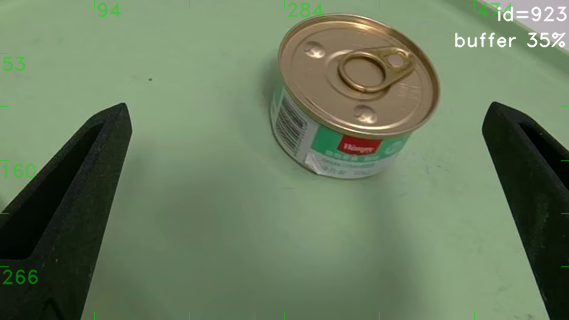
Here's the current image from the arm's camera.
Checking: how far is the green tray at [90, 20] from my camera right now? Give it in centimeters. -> 22.4
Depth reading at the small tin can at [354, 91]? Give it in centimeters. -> 18.1
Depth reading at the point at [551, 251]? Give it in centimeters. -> 9.0
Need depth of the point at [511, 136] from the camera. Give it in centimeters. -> 10.7
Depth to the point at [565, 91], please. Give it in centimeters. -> 25.8
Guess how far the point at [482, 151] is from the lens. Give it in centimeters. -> 22.1
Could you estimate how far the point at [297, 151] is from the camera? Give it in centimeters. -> 18.9
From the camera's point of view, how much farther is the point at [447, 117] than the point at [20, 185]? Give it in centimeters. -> 6.0
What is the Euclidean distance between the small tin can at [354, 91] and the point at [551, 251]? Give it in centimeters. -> 10.4
